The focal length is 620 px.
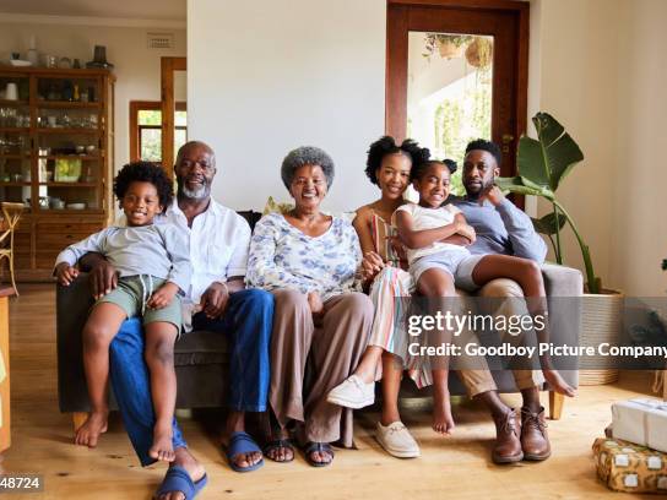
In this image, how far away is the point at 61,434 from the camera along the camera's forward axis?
241cm

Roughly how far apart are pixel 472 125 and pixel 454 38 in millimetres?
567

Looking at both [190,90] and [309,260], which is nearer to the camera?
[309,260]

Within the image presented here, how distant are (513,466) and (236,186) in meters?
2.19

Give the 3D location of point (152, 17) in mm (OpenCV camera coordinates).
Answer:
(-2064, -2652, 7085)

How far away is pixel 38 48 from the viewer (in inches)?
276

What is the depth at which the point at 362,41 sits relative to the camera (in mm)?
3688

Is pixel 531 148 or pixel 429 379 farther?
pixel 531 148

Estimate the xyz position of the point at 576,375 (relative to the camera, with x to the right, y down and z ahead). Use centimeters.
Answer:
(97, 50, 249)

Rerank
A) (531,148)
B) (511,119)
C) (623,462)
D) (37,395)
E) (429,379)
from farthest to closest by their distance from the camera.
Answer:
(511,119) → (531,148) → (37,395) → (429,379) → (623,462)

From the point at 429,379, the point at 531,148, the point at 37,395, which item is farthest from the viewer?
the point at 531,148

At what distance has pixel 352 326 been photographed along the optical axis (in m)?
2.19

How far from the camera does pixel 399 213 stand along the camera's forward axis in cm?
257

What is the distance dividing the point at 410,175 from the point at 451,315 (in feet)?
2.53

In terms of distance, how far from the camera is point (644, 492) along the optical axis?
6.40ft

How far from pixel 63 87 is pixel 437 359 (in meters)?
6.10

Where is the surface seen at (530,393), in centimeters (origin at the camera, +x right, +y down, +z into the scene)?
(72, 52, 228)

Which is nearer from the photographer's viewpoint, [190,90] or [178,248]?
[178,248]

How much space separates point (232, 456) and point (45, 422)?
94 centimetres

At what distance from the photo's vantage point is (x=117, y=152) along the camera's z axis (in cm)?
740

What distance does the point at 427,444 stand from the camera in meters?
2.34

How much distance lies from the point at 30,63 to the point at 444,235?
5.99 m

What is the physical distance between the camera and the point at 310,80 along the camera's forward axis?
3655 mm
